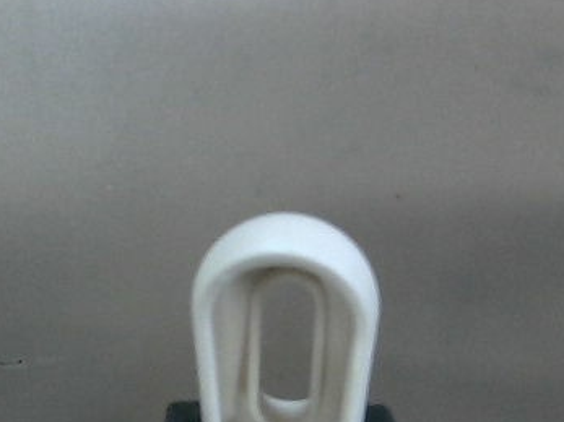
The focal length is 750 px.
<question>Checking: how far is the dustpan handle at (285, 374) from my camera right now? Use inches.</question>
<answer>9.3</answer>
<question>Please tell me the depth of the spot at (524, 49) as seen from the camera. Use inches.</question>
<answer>8.5</answer>
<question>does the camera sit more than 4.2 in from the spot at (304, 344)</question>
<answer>yes</answer>
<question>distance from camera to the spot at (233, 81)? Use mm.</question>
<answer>223</answer>
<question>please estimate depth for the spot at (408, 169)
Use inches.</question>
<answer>8.7</answer>
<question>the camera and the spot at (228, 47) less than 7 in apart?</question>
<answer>no</answer>
